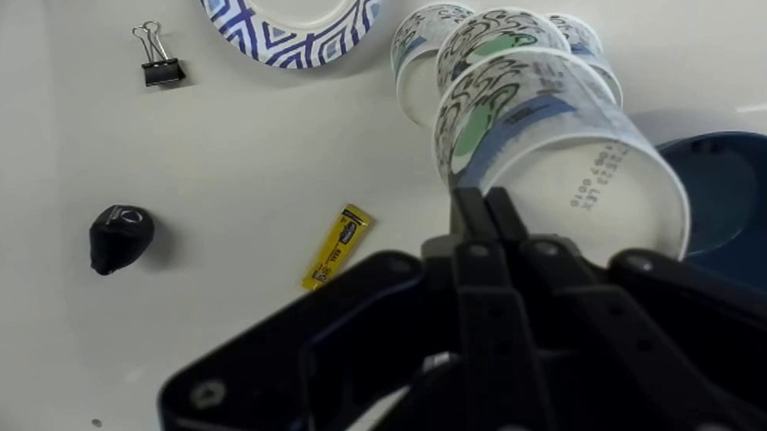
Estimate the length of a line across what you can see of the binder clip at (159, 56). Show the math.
True size ~ 5.6 cm
Edges: (151, 21), (166, 82)
Size in pixels = sqrt((166 - 151)**2 + (82 - 21)**2) = 63 px
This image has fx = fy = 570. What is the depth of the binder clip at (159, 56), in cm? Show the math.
Distance from the camera = focal length * true size / size in pixels = 570 * 5.6 / 63 = 50.7 cm
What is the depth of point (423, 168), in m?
0.532
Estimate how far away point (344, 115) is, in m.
0.519
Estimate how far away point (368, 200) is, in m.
0.551
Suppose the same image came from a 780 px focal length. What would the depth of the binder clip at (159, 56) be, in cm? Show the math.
Distance from the camera = focal length * true size / size in pixels = 780 * 5.6 / 63 = 69.3 cm
